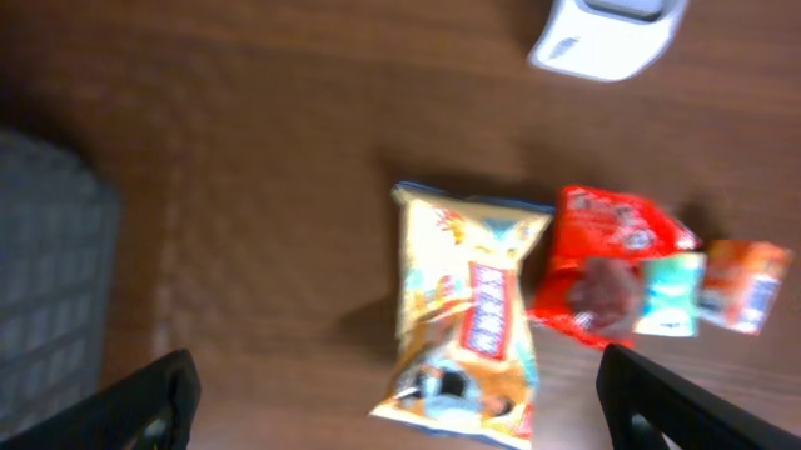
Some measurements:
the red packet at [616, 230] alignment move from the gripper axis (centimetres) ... right by 18, down by 8
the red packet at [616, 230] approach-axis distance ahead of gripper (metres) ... 0.23
